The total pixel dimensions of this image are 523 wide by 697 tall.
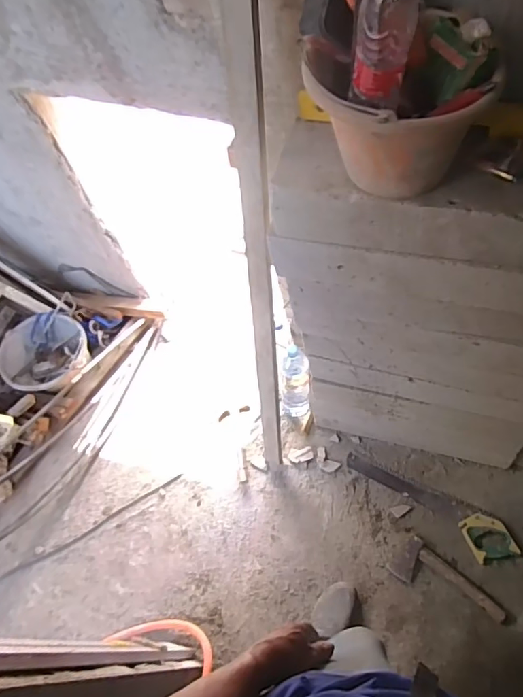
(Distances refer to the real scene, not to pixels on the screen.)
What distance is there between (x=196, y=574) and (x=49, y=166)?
1.13 m

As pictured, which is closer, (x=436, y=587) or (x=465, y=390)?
(x=465, y=390)

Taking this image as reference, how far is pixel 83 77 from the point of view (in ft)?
3.65

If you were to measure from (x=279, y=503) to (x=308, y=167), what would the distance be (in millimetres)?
967

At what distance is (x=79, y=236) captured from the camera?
5.306 feet

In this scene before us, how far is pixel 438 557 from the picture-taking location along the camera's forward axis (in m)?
1.21

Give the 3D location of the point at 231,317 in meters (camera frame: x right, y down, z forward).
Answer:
(-0.090, -0.104, 1.834)

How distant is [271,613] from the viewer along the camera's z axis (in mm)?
1257

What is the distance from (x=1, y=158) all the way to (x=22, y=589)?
1.16m

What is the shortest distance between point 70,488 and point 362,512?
871mm

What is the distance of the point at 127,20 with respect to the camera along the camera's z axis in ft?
3.15

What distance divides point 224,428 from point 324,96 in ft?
3.70

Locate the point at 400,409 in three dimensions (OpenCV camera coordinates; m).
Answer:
(0.365, 0.162, 1.212)

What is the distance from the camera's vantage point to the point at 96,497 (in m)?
1.53

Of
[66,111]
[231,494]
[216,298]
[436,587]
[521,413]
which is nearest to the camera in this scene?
[521,413]

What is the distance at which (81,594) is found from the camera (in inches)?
54.80

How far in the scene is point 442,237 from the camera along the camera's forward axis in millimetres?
720

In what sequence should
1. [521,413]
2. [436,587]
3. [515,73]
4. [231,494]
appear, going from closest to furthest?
[515,73] < [521,413] < [436,587] < [231,494]

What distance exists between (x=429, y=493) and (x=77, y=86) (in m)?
1.30

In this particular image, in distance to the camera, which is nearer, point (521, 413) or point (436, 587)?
point (521, 413)

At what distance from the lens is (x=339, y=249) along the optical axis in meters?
0.82

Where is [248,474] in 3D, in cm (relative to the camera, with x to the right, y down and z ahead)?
(-2.7, 38.3, 146.4)
